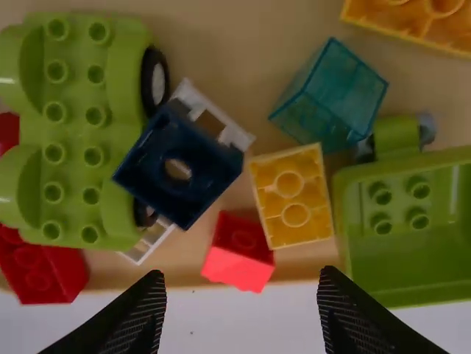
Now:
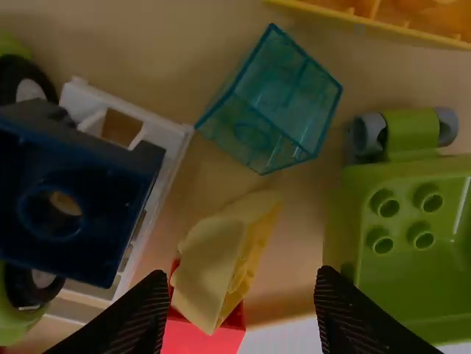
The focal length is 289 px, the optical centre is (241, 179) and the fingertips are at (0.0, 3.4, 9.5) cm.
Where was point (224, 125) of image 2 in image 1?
[291, 117]
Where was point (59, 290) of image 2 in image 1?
[156, 221]
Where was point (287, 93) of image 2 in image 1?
[343, 89]
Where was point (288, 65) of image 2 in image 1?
[343, 68]
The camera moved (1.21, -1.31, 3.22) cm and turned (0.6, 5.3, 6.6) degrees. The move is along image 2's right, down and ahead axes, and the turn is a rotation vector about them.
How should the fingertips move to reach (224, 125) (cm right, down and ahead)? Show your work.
Same point in image 1: (291, 117)
Lens distortion: small
With the camera's turn undone = (291, 117) rotated by (-0.6, -5.3, -6.6) degrees = (257, 117)
Shift in x = 257 - 224 = 33 px
Pixels from centre = 257 - 241 = 16 px
Depth = (focal length × move right - pixels from centre × move ahead) / shift = (289 × 1.21 - 16 × 3.22) / 33 = (349.69 - 51.52) / 33 = 298.17 / 33 = 9.0 cm
Right of the camera = (x - centre x) × depth / focal length = (224 - 241) × 9.0 / 289 = -0.5 cm
Down from the camera = (y - centre y) × depth / focal length = (125 - 179) × 9.0 / 289 = -1.7 cm
Offset = (right, down, depth) - fingertips = (-0.5, -1.7, 9.0) - (0.0, 3.4, 9.5) = (-0.5, -5.1, -0.5) cm
Between the fingers? no
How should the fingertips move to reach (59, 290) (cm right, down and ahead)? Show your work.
Same point in image 1: (156, 221)
Lens distortion: small
With the camera's turn undone = (156, 221) rotated by (-0.6, -5.3, -6.6) degrees = (132, 237)
Shift in x = 132 - 59 = 73 px
Pixels from centre = 132 - 241 = -109 px
Depth = (focal length × move right - pixels from centre × move ahead) / shift = (289 × 1.21 - (-109) × 3.22) / 73 = (349.69 - (-350.98)) / 73 = 700.67 / 73 = 9.6 cm
Right of the camera ≈ -6.2 cm
Down from the camera ≈ 3.7 cm
Offset = (right, down, depth) - fingertips = (-6.2, 3.7, 9.6) - (0.0, 3.4, 9.5) = (-6.2, 0.3, 0.1) cm
Between the fingers? no
